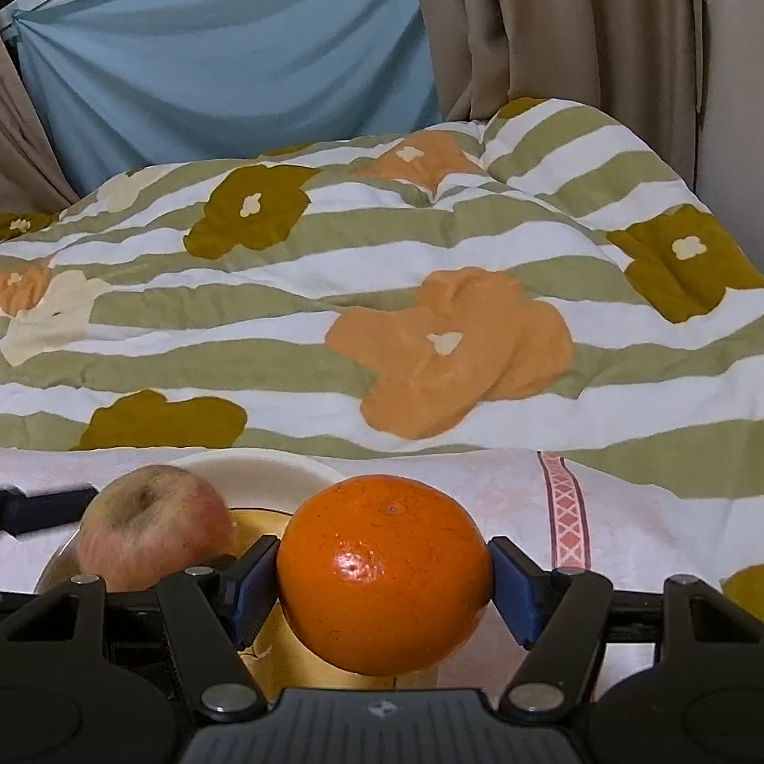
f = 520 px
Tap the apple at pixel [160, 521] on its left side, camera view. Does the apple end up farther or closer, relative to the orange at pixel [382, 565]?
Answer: closer
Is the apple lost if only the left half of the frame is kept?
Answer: no
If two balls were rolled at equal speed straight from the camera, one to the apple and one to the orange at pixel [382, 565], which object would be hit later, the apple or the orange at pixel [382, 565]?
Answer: the apple
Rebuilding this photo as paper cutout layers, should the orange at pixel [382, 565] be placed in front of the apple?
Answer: yes
